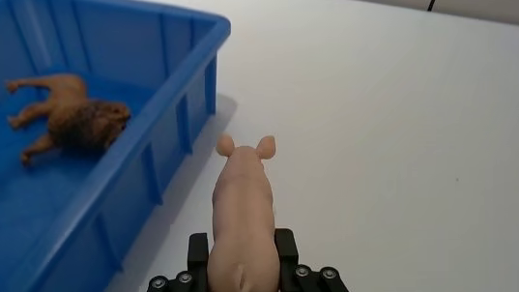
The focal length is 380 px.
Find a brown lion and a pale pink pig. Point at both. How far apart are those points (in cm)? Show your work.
Brown lion: at (69, 118), depth ≈ 24.5 cm
Pale pink pig: at (242, 216), depth ≈ 16.0 cm
Difference in the image plane ≈ 11.9 cm
Depth difference = 24.5 - 16.0 = 8.5 cm
Total distance = sqrt(difference in the image plane^2 + depth difference^2) = sqrt(11.9^2 + 8.5^2) = 14.6 cm
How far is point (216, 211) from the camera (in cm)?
16.8
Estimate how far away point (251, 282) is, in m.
0.145
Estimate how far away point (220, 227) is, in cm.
16.0
